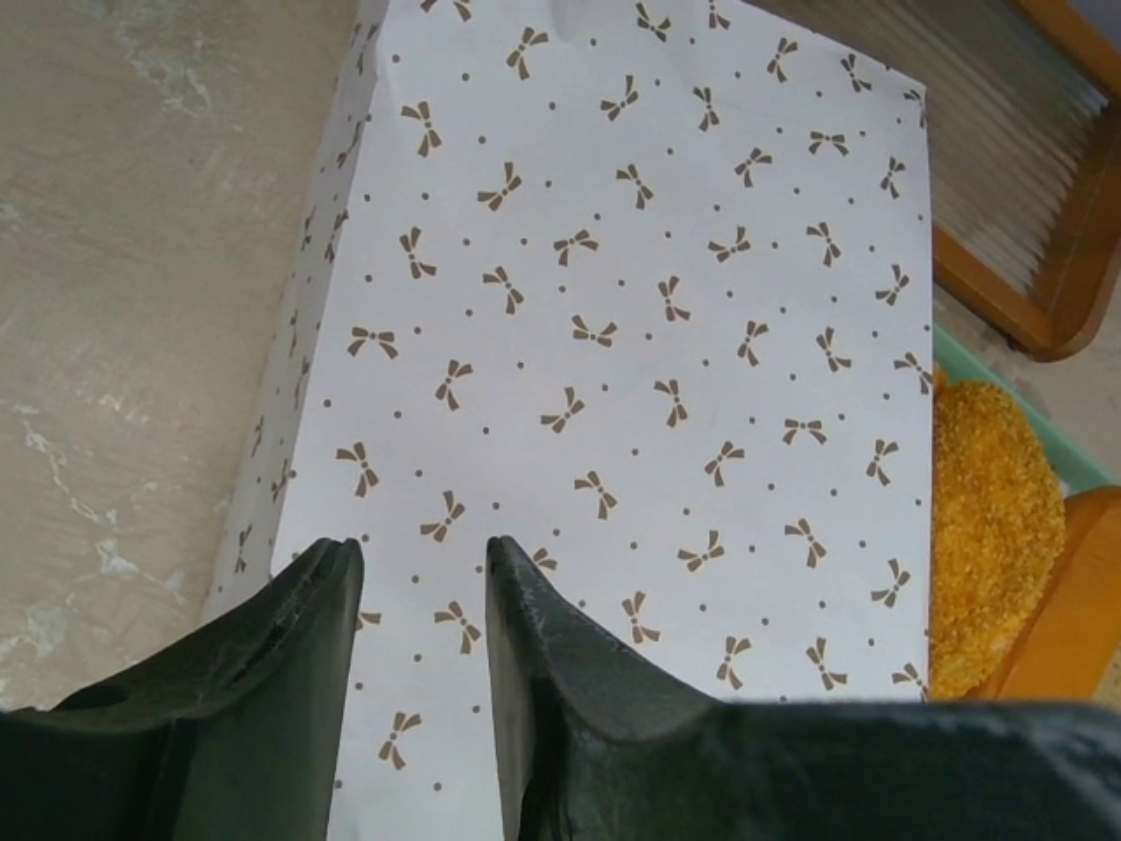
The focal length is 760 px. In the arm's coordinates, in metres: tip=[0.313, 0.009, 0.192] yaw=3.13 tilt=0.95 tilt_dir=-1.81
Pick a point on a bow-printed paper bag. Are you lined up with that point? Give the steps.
Bow-printed paper bag: pixel (598, 367)
Where the gripper would land if lowered vertically: (311, 513)
Error right in the image ~ 0.094 m
Error up in the image ~ 0.056 m
Image right, in the arm's axes = (cos(yaw), sin(yaw)) = (cos(3.13), sin(3.13)) = (-1.000, 0.012)
Image up, in the arm's axes = (-sin(yaw), cos(yaw)) = (-0.012, -1.000)
Move = error right * image right + error up * image up = 0.094 * (-1.000, 0.012) + 0.056 * (-0.012, -1.000) = (-0.095, -0.055) m
Goal = tip + move = (0.313, 0.009) + (-0.095, -0.055) = (0.218, -0.046) m
Length of the move = sqrt((-0.095)**2 + (-0.055)**2) = 0.110 m
Lined up (within 0.02 m)? 0.110 >= 0.02, so no
